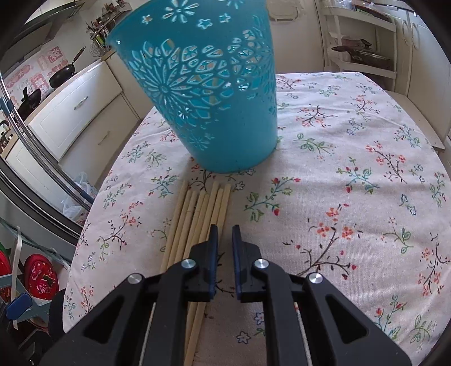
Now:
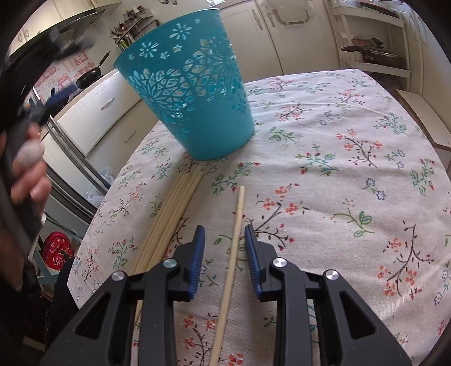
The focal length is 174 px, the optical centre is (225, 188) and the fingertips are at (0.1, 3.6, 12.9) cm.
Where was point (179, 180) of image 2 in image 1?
[192, 200]
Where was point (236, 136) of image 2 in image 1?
[266, 144]
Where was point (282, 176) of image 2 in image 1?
[329, 196]
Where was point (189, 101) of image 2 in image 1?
[225, 96]
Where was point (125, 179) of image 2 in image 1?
[110, 195]
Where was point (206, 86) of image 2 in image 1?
[250, 79]
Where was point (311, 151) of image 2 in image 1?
[349, 166]
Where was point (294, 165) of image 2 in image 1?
[339, 182]
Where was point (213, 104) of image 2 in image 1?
[251, 104]
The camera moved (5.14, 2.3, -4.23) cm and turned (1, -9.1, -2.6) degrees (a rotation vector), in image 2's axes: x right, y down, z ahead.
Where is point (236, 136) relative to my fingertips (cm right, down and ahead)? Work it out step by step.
In image 1: (266, 144)
Lens distortion: small
Without the rotation = (266, 144) rotated by (-1, 9.1, 2.6) degrees = (298, 148)
Disparity in x = 298 − 236 = 62 px
Pixels from centre = 298 − 225 = 73 px
Depth = (focal length × move right − pixels from centre × move ahead) ÷ disparity = (174 × 5.14 − 73 × (-4.23)) ÷ 62 = (894.36 − (-308.79)) ÷ 62 = 1203.15 ÷ 62 = 19.4 cm
Right of the camera ≈ 1.3 cm
Down from the camera ≈ -6.0 cm
Offset = (right, down, depth) − fingertips = (1.3, -6.0, 19.4) − (0.1, 3.6, 12.9) = (1.2, -9.6, 6.5) cm
If I closed now, would that point be between the fingertips? no
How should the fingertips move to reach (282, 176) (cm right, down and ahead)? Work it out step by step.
In image 1: (329, 196)
Lens distortion: too large to triangulate
Depth ≈ 14.9 cm
Right of the camera ≈ 5.1 cm
Down from the camera ≈ -1.1 cm
Offset = (right, down, depth) − fingertips = (5.1, -1.1, 14.9) − (0.1, 3.6, 12.9) = (5.0, -4.7, 2.0) cm
If I closed now, would that point be between the fingertips? no
